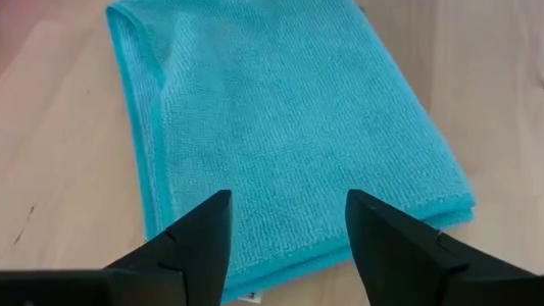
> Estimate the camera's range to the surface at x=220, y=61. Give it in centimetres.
21 centimetres
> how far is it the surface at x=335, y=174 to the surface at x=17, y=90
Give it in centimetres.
22 centimetres
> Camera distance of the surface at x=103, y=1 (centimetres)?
25 centimetres
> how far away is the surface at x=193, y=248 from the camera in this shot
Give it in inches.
3 inches
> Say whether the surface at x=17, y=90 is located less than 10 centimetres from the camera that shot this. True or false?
False
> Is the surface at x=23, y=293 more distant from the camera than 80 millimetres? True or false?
False
